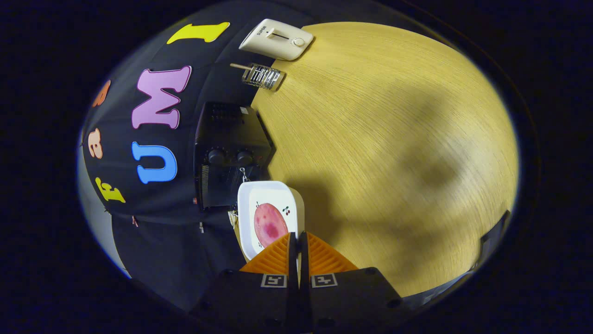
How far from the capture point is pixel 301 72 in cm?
28.1

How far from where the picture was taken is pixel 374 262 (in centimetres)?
18.3

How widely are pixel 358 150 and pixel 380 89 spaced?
4.34 inches

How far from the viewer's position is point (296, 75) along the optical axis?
294 mm

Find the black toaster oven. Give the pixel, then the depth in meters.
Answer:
[230,153], 0.301 meters

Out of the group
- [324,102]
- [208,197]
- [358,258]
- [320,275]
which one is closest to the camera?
[320,275]

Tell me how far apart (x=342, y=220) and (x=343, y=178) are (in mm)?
80

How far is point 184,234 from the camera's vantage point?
0.777 meters

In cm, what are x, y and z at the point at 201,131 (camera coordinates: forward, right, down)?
(27.1, -21.8, -10.5)

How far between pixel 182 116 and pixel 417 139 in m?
0.844

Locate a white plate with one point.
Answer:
(248, 203)

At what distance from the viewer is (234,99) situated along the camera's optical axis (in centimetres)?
58.9

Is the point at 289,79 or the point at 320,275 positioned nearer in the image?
the point at 320,275

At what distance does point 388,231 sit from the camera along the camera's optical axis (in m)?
0.171

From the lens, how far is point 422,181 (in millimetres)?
137

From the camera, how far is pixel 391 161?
0.548ft

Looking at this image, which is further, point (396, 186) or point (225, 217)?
point (225, 217)

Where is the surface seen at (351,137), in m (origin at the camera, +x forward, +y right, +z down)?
(0.210, 0.075, -0.060)

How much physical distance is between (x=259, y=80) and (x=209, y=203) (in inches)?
17.73

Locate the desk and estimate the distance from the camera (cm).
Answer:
(385,153), 17.3 cm
